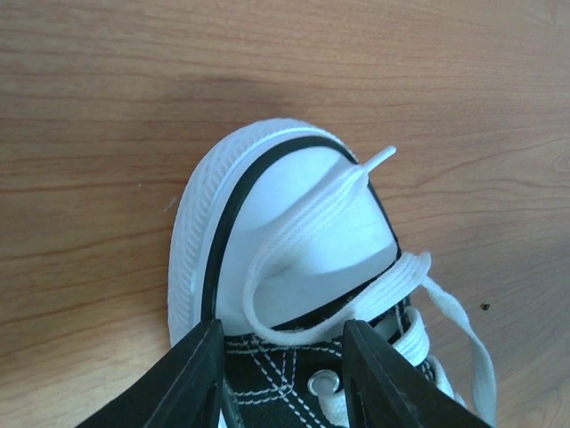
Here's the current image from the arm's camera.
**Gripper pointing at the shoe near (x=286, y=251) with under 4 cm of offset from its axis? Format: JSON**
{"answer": true}

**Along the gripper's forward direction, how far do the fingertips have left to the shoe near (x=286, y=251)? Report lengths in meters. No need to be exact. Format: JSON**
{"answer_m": 0.01}

